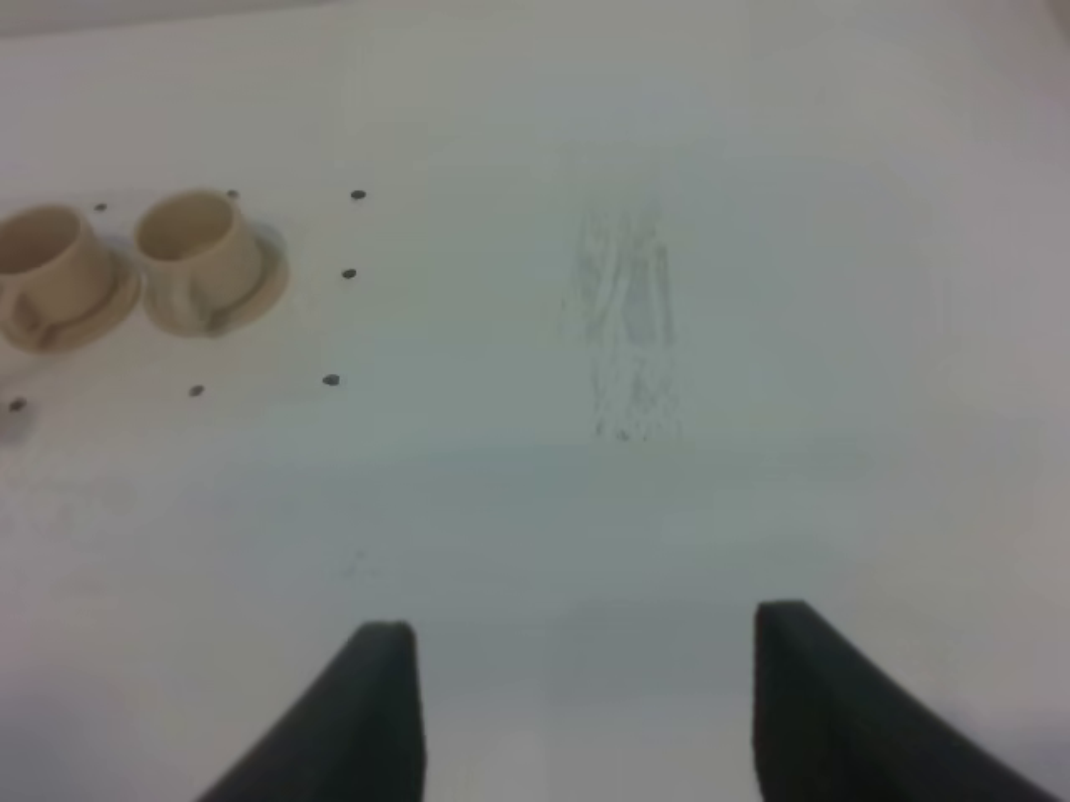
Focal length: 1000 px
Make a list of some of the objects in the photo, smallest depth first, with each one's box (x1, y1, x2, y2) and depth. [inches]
- beige cup: [135, 190, 264, 334], 18.5 in
- beige cup: [0, 206, 119, 349], 18.8 in
- beige saucer: [0, 251, 140, 354], 19.7 in
- beige saucer: [144, 237, 288, 338], 20.3 in

